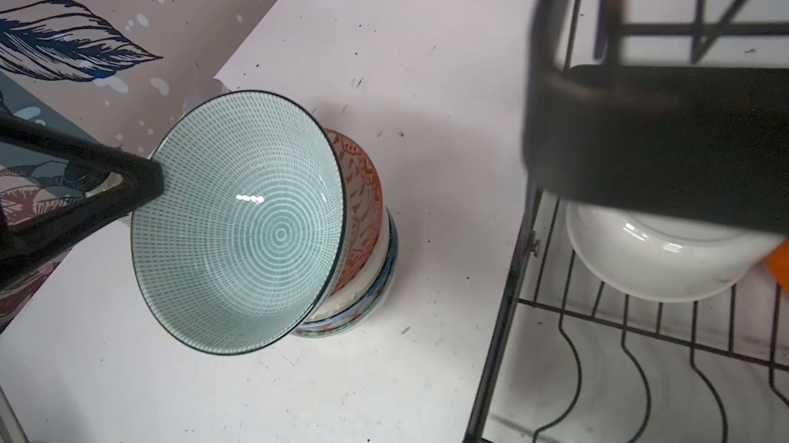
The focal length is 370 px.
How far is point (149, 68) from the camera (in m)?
0.513
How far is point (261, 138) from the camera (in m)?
0.188
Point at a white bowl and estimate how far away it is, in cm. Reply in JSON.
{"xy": [663, 259], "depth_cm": 19.0}
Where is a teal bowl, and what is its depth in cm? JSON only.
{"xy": [240, 238], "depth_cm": 20.8}
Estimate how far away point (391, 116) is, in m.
0.390
